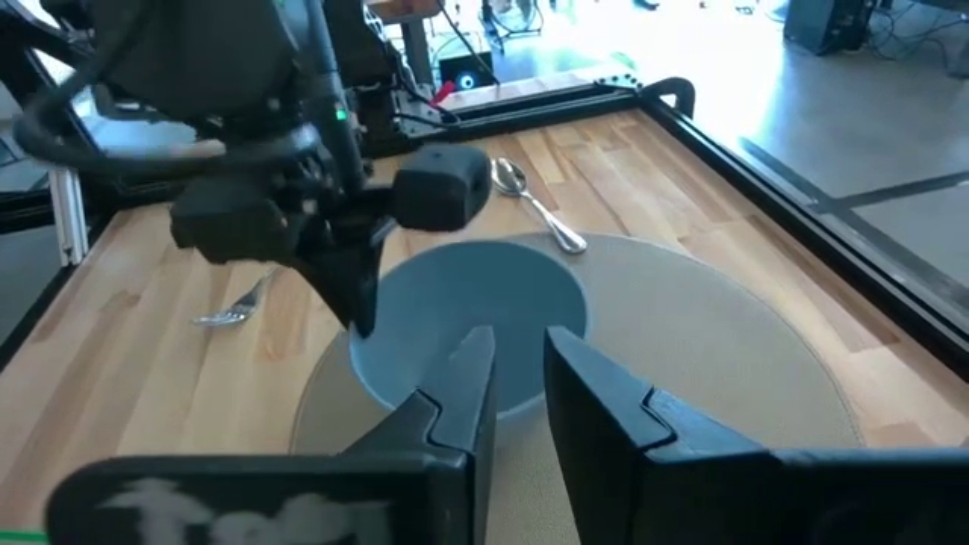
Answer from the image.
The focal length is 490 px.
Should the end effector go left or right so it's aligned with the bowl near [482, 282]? left
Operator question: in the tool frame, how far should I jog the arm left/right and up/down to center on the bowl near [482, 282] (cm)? left: 1.1 and down: 8.2
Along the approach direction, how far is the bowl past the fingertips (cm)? 24.2
